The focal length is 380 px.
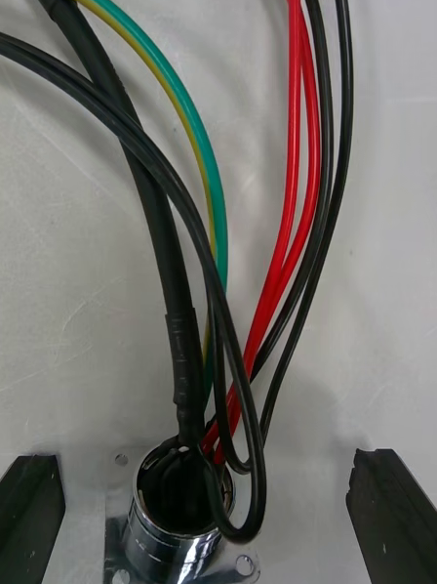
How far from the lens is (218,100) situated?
87 mm

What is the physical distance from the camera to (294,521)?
0.373 ft

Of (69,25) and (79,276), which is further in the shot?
(79,276)

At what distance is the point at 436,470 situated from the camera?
0.380ft

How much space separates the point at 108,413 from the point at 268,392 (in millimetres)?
42

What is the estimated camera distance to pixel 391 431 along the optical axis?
0.364ft

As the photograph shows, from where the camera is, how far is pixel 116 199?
0.089 meters

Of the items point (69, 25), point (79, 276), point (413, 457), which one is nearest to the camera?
point (69, 25)

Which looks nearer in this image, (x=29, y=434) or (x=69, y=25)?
(x=69, y=25)

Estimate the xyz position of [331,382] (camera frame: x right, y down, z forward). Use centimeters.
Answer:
(3.1, 2.5, 10.5)

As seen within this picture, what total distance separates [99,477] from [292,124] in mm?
102

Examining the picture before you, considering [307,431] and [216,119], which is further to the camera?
[307,431]

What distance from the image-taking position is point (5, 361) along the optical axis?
0.094 m

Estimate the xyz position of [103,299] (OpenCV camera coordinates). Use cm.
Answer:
(-2.8, 0.2, 9.3)

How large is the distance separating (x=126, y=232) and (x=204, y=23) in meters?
0.049

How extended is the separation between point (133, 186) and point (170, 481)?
0.222 ft

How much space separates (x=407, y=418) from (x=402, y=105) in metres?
0.084

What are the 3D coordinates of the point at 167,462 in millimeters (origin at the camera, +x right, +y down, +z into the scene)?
(-12, 39, 87)

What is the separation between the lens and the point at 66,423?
9.9cm

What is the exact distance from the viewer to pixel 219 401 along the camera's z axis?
0.089 m

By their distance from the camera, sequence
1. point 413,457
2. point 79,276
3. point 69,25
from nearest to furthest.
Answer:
point 69,25 → point 79,276 → point 413,457

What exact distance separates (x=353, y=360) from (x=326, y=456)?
30 millimetres

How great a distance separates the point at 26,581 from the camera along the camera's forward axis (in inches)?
3.43
